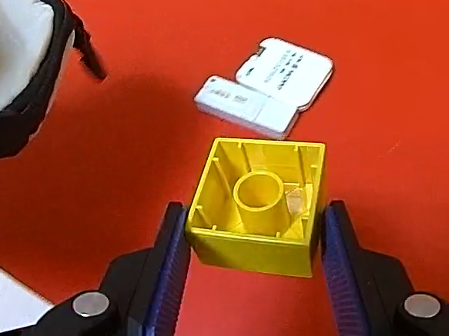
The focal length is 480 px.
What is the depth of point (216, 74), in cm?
29.0
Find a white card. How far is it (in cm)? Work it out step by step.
Location: (284, 71)
Edges: (251, 57), (321, 87)
Apparent span = sqrt((321 - 251)^2 + (87 - 57)^2) = 76 px
Real span ≈ 4.6 cm
Distance from the camera = focal length * real span / apparent span = 480 * 4.6 / 76 = 29.1 cm
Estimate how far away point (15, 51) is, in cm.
16.5
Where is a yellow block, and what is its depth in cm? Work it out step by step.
Location: (259, 200)
Edges: (247, 270), (265, 140)
Apparent span = sqrt((265 - 247)^2 + (270 - 140)^2) = 131 px
Real span ≈ 3.5 cm
Distance from the camera = focal length * real span / apparent span = 480 * 3.5 / 131 = 12.8 cm
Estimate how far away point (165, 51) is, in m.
0.309
